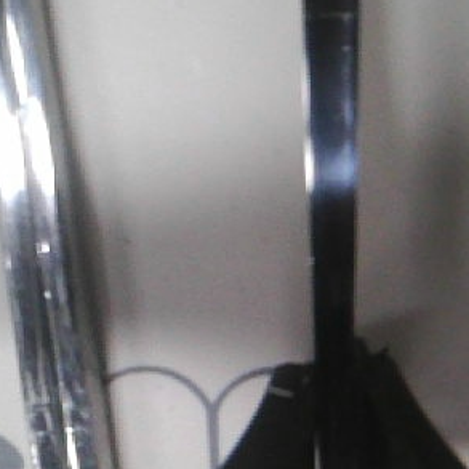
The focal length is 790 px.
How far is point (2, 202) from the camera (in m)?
0.123
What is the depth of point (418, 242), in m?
0.122
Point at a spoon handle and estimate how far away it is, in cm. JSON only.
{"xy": [332, 130], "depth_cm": 10.2}
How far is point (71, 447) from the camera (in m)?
0.137
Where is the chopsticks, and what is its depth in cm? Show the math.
Pixel: (24, 240)
Edge pixels: (0, 227), (76, 215)
Apparent span = √((76 − 0)² + (227 − 215)²) = 77 px
Actual span ≈ 1.2 cm
Depth = focal length × actual span ÷ apparent span = 790 × 1.2 ÷ 77 = 12.3 cm
